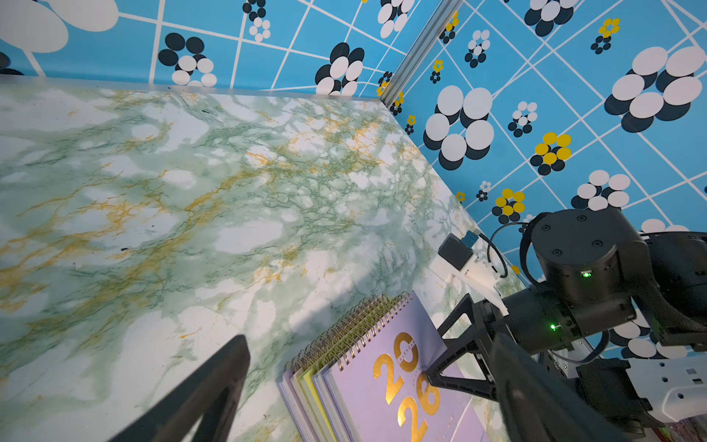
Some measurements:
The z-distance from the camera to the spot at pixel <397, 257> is 0.45 m.
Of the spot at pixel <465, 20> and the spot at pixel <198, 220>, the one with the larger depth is the spot at pixel <465, 20>.
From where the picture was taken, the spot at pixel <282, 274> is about 0.32 m away.
